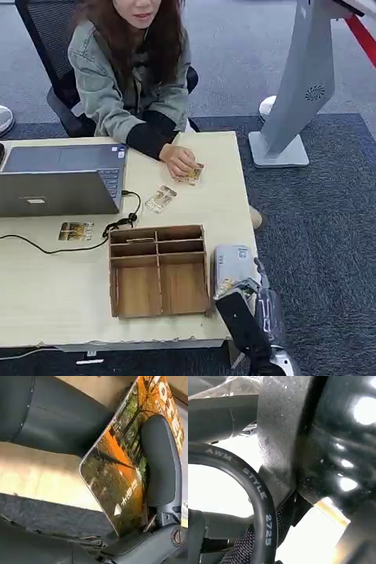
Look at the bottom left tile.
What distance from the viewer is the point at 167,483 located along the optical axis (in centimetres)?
14.3

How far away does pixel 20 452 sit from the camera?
21.8 cm

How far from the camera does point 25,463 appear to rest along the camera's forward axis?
222 millimetres

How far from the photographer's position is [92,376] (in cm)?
20.8

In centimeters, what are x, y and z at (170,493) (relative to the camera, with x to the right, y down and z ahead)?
(4.2, 1.3, 14.3)

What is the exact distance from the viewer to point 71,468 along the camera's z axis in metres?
0.234

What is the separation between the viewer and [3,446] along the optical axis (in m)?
0.212

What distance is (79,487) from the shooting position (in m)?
0.243

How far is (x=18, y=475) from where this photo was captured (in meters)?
0.225

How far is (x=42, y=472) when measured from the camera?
0.751 ft
